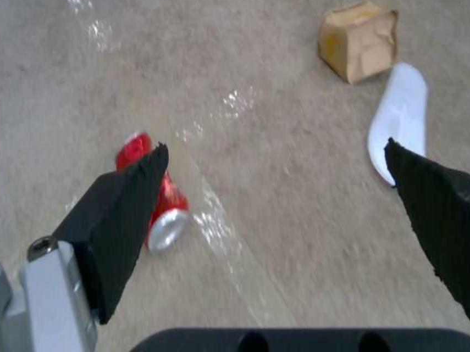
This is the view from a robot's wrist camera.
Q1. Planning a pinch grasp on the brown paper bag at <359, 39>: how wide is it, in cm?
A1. 16.8 centimeters

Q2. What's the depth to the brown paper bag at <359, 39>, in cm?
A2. 52.2 centimeters

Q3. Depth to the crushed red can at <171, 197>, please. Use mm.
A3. 327 millimeters

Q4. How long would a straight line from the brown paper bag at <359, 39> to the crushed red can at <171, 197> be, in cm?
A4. 41.8 centimeters

